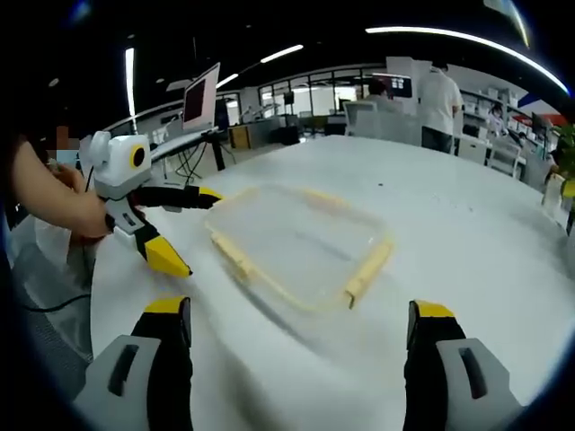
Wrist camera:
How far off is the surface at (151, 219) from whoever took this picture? Roughly 37.1 centimeters.
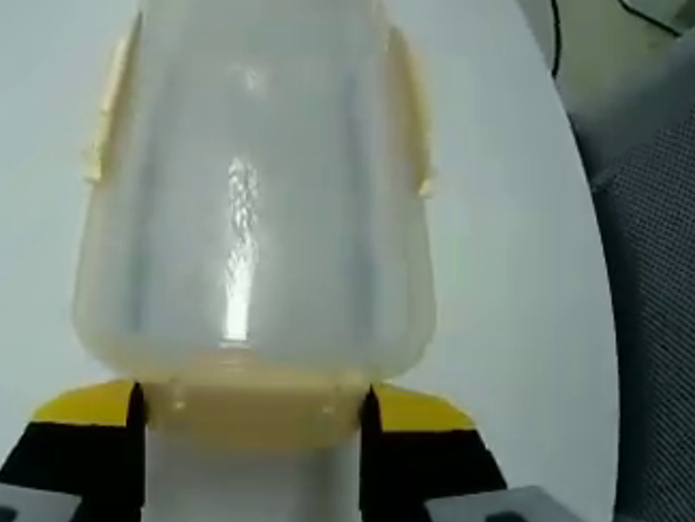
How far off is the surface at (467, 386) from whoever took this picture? Roughly 21.2 centimeters.
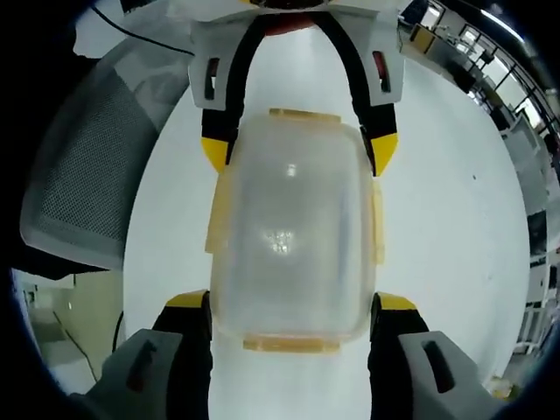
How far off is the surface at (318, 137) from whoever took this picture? Roughly 14.5 centimeters.
